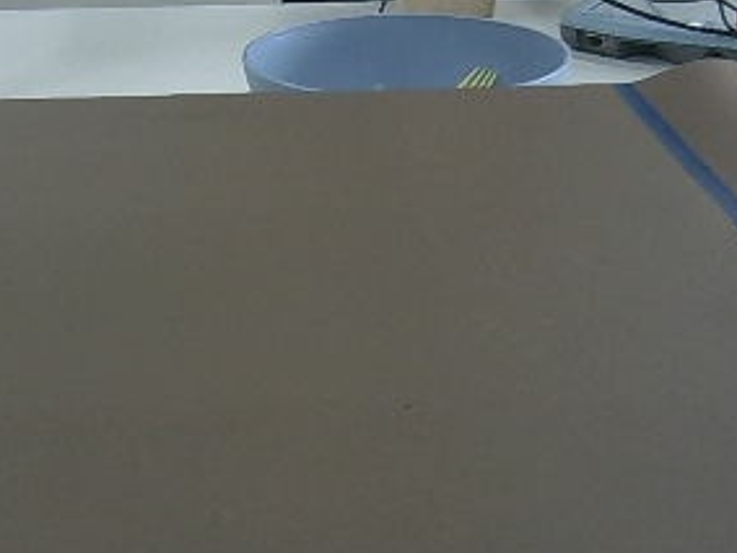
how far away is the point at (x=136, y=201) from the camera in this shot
It's 50 centimetres away.
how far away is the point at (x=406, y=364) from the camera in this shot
It's 37 centimetres away.
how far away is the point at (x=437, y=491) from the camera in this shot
It's 31 centimetres away.
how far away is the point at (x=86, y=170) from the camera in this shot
It's 53 centimetres away.
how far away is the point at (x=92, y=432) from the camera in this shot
It's 34 centimetres away.
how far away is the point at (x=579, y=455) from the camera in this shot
It's 33 centimetres away.
